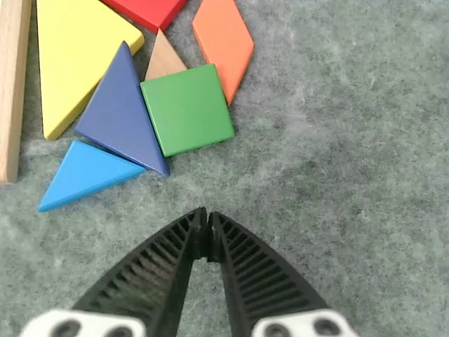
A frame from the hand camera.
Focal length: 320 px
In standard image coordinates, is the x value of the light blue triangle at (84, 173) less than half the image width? yes
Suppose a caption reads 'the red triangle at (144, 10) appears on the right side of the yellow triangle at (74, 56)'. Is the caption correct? yes
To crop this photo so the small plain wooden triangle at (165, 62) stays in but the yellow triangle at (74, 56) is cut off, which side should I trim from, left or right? left
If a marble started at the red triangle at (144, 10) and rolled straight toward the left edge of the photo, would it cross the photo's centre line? no
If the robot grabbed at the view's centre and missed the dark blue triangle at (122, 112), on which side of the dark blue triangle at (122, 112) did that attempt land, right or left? right
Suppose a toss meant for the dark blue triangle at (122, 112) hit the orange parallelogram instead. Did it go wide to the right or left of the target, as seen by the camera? right
